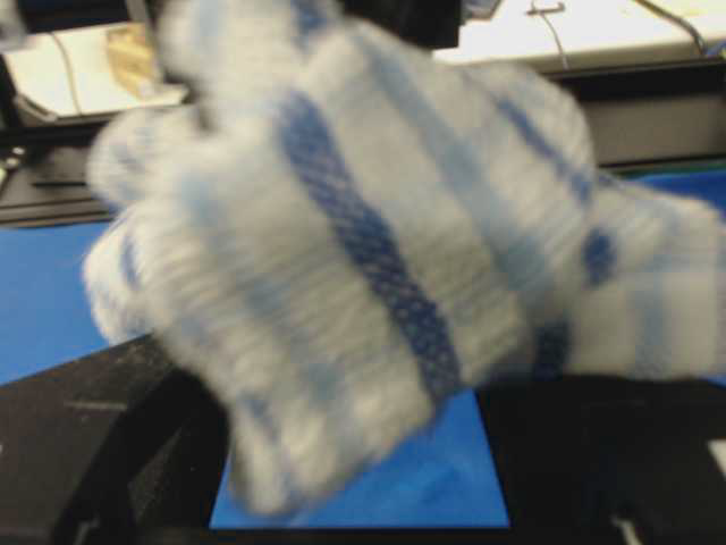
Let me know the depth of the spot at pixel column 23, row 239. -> 0.577 m.
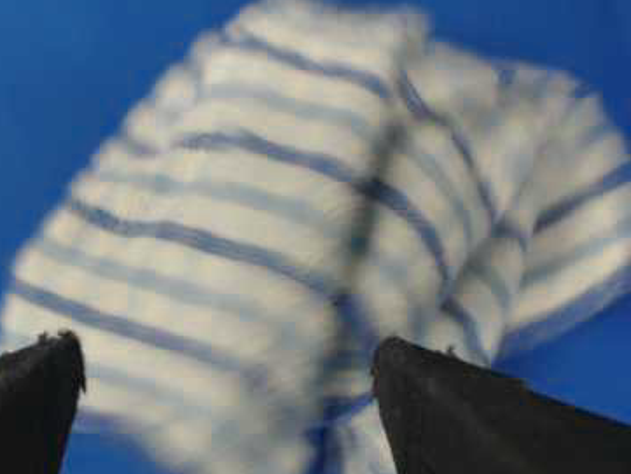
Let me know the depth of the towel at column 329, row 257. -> 0.274 m.
